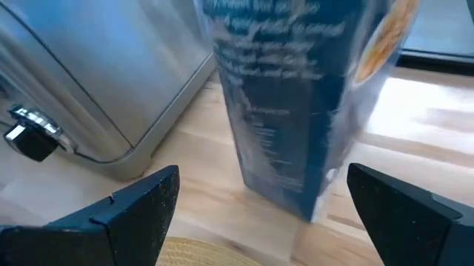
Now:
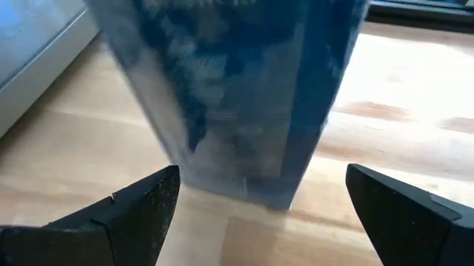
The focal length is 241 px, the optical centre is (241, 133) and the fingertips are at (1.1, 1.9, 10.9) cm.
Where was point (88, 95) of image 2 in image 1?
[199, 121]
